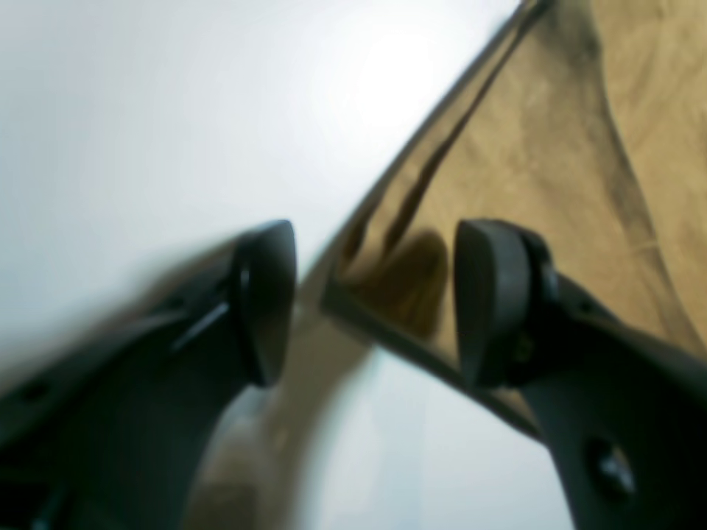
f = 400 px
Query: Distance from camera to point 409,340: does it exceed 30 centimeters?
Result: no
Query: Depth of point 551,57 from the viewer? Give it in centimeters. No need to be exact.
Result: 15 centimeters
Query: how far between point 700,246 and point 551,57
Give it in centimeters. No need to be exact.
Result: 13 centimeters
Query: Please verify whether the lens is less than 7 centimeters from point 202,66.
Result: no
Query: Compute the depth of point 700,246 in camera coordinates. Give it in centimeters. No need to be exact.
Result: 19 centimeters
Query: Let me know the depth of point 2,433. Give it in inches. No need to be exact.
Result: 2 inches
